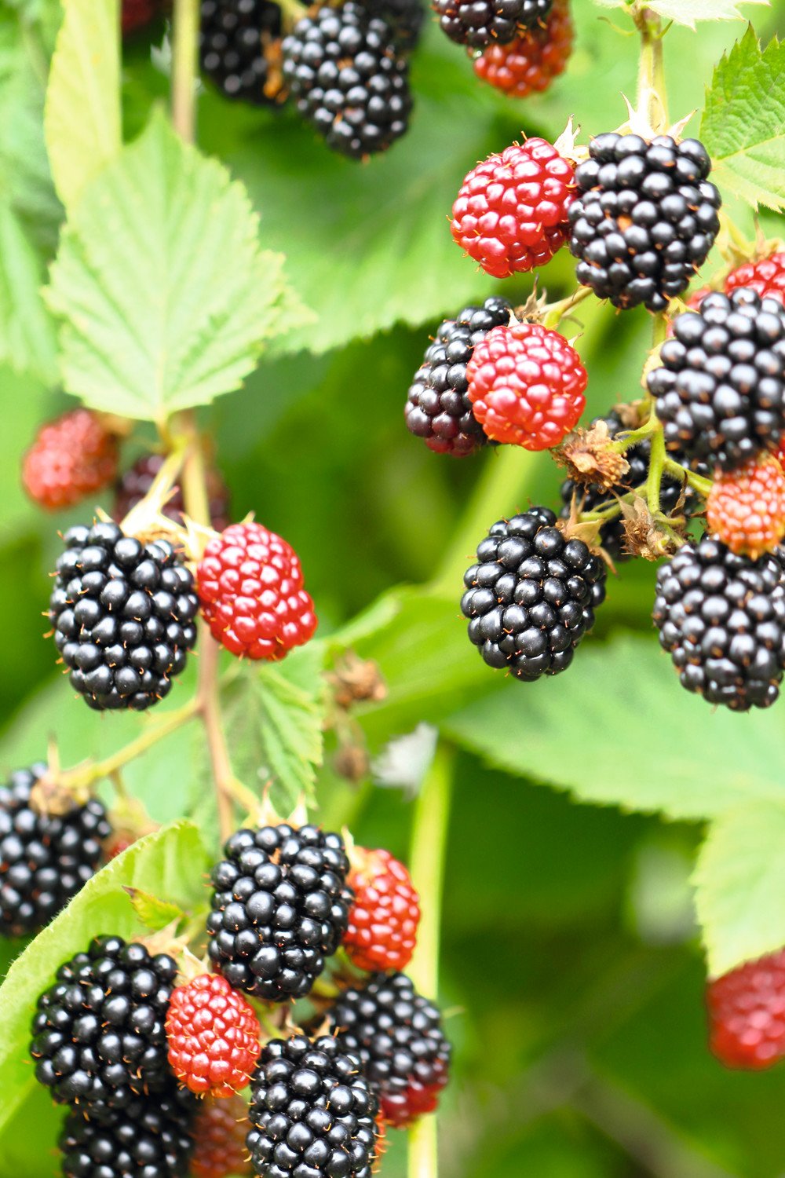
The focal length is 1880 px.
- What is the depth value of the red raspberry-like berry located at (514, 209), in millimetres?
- 236 mm
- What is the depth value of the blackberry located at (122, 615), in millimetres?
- 256 mm
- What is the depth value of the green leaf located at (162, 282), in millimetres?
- 301 mm
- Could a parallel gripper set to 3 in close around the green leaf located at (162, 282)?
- Yes
